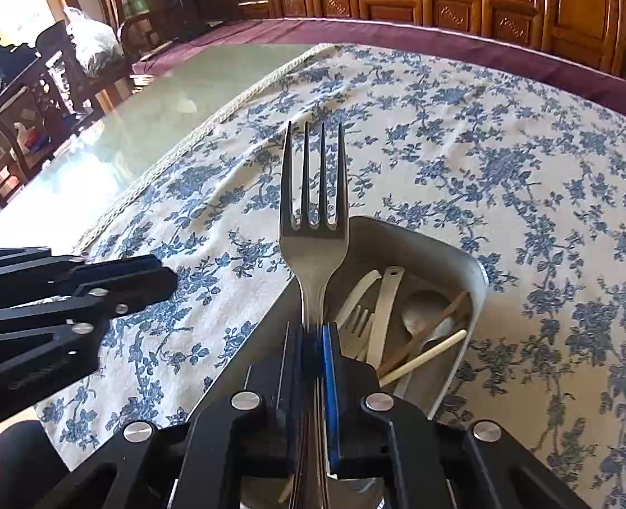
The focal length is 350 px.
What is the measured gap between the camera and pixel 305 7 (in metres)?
1.227

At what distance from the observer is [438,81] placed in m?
0.479

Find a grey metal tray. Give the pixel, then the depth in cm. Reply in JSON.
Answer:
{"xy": [473, 282], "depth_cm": 22.7}

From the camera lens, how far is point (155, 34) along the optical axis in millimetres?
1313

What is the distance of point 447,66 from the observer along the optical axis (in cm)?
51.9

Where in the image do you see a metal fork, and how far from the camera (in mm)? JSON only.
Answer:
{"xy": [311, 232], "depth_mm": 147}

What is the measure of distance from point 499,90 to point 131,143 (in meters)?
0.630

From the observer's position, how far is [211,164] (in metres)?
0.431

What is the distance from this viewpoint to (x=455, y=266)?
0.773ft

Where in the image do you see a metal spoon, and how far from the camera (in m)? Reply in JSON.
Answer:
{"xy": [425, 308], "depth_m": 0.258}

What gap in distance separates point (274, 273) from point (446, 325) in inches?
6.01

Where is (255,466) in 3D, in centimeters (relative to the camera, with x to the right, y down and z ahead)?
(-1.3, 4.7, 6.6)

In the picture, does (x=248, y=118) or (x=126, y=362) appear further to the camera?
(x=248, y=118)

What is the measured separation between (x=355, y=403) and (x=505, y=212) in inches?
11.76

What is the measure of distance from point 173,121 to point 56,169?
286 mm

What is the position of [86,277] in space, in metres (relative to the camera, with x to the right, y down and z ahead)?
(-0.112, 0.012, 0.144)

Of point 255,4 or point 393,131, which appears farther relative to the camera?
point 255,4

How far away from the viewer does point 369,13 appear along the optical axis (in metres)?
1.103

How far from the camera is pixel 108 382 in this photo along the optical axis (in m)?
0.260

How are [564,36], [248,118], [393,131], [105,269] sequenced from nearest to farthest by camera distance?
[105,269], [393,131], [248,118], [564,36]
